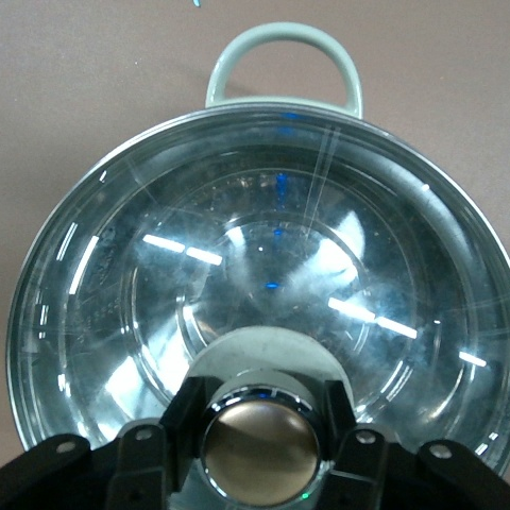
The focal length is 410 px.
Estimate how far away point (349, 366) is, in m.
0.271
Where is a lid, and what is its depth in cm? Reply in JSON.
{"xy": [266, 267], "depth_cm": 28.4}
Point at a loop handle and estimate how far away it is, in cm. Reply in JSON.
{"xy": [283, 62], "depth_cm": 29.2}
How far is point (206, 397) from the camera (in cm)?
15.2
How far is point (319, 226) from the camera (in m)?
0.266
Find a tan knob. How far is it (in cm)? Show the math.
Position in the image: (261, 447)
Opposite edges: (222, 413), (300, 492)
Size in pixels = sqrt((300 - 222)^2 + (492 - 413)^2) = 111 px
True size ≈ 3.7 cm
Depth = focal length * true size / size in pixels = 410 * 3.7 / 111 = 13.7 cm
